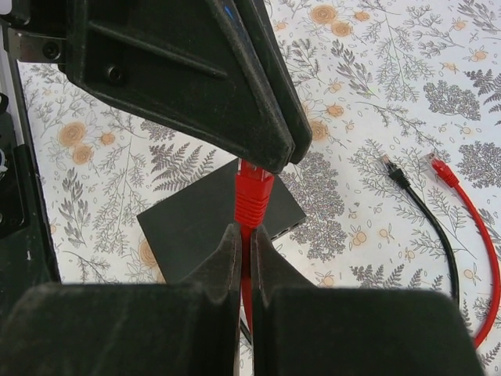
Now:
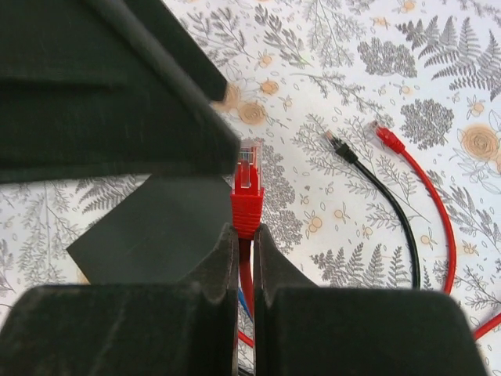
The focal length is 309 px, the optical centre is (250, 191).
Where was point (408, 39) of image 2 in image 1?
[475, 85]
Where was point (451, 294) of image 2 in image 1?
[491, 334]
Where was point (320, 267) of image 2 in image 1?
[358, 279]
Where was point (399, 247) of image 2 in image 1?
[440, 276]
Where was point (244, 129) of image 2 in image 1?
hidden
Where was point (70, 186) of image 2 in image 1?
[148, 166]
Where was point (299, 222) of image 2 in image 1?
[344, 233]
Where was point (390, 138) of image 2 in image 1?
[445, 170]
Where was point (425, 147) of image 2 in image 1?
[480, 186]
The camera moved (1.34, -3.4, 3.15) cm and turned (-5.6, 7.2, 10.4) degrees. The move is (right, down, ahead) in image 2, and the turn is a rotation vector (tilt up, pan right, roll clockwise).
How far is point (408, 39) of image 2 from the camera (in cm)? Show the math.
In image 1: (475, 85)
Lens distortion: small
Without the rotation = (475, 85) rotated by (5.6, -7.2, -10.4) degrees = (405, 25)
Shift in y = 25 - 39 = -14 px
Pixels from centre = 25 - 191 = -166 px
Depth = (focal length * move down - pixels from centre * move ahead) / shift = (309 * (-3.4) - (-166) * 3.15) / (-14) = (-1050.6 - (-522.9)) / (-14) = -527.7 / (-14) = 37.7 cm
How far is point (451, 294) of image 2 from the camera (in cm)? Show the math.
In image 1: (491, 334)
Lens distortion: small
Without the rotation = (491, 334) rotated by (5.6, -7.2, -10.4) degrees = (444, 252)
Shift in y = 252 - 294 = -42 px
Pixels from centre = 252 - 191 = 61 px
Depth = (focal length * move down - pixels from centre * move ahead) / shift = (309 * (-3.4) - 61 * 3.15) / (-42) = (-1050.6 - 192.15) / (-42) = -1242.75 / (-42) = 29.6 cm
